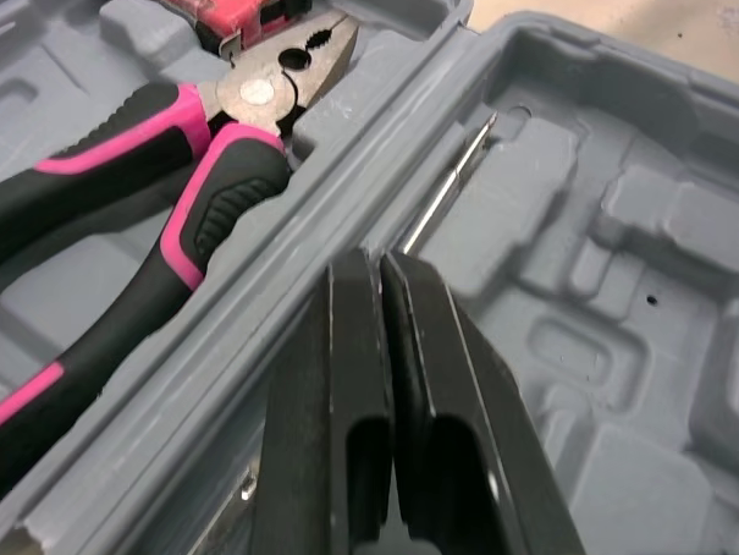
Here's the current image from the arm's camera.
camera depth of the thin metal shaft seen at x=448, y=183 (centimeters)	12
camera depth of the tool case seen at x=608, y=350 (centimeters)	11
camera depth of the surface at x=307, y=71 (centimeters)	14
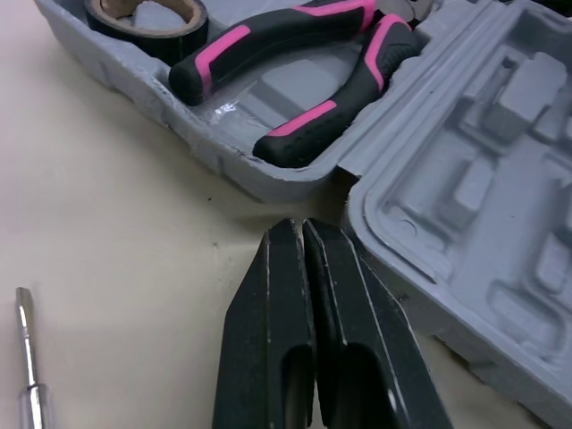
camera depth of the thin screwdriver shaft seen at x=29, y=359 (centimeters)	8
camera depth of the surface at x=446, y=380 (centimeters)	9
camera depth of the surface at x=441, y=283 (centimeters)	9
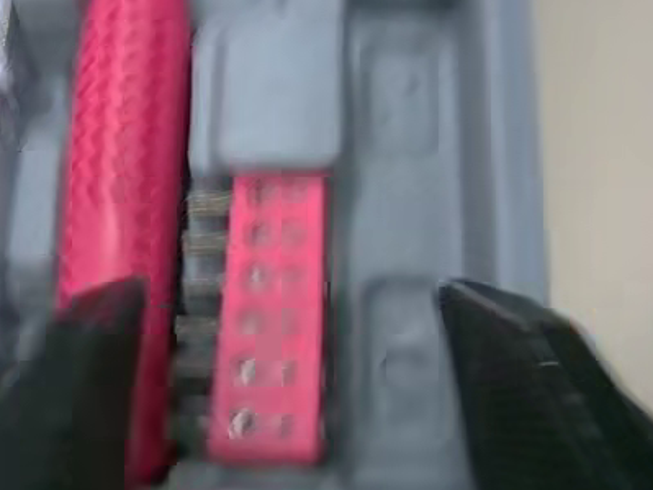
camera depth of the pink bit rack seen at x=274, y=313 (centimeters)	10
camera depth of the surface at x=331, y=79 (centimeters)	12
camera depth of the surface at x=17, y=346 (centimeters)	12
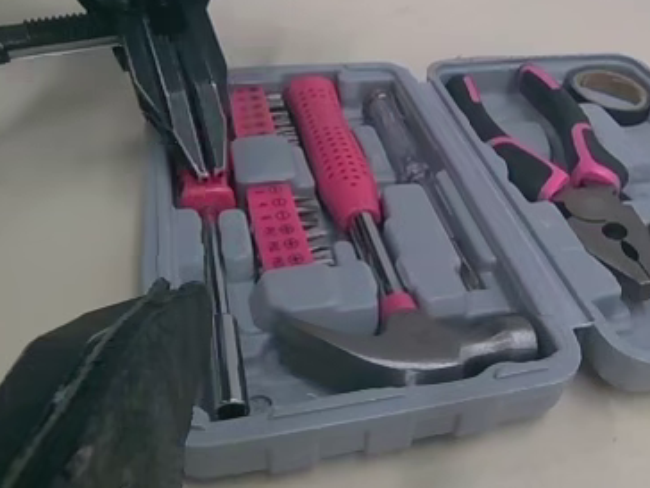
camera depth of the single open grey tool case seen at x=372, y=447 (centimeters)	18
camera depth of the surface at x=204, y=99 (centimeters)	26
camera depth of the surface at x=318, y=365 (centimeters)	19
